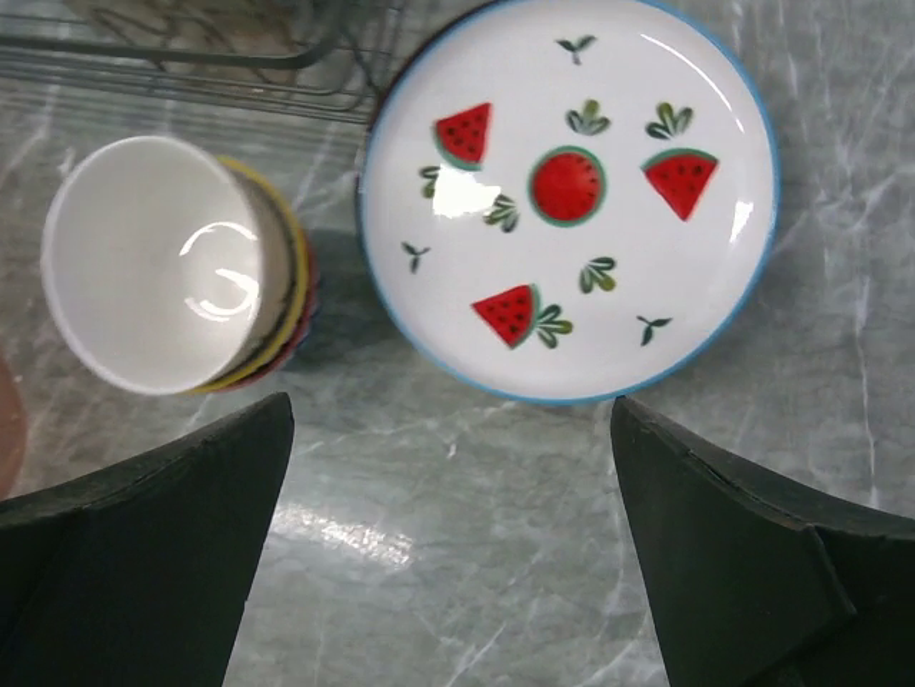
In the picture, would the plate at column 569, row 175 be moved right or left to get to the rack at column 135, row 46?
left
With the rack at column 135, row 46 as the fixed target, is the plate at column 569, row 175 moved down or up in the image?
up
